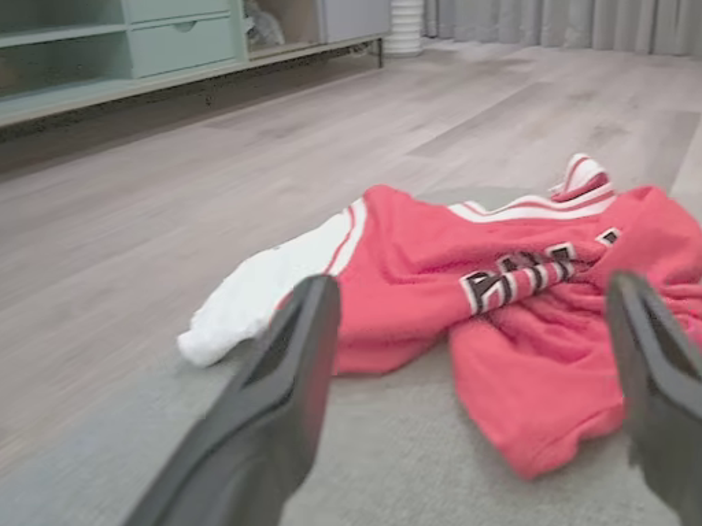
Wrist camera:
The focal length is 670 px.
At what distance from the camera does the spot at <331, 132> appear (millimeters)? About 2113 mm
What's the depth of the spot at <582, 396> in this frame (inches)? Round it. About 10 in
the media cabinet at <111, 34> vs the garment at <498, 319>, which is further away The media cabinet
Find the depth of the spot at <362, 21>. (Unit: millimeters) About 2837 mm
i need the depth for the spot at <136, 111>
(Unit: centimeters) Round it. About 241 cm
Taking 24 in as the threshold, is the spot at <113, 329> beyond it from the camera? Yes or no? Yes
